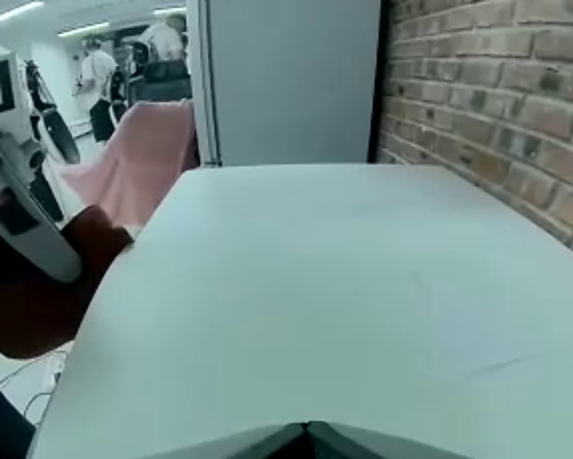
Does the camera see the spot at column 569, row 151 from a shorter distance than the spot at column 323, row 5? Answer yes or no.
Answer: yes
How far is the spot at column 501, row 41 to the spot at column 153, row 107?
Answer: 118.4 cm
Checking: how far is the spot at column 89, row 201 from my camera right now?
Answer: 139.2 cm
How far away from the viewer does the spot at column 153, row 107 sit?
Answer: 117.3 cm
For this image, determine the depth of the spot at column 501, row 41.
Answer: 45.6 cm
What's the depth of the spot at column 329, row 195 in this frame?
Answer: 50.7 cm
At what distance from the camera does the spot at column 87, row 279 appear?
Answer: 21.5 cm
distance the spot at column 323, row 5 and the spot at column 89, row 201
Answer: 133.0 cm
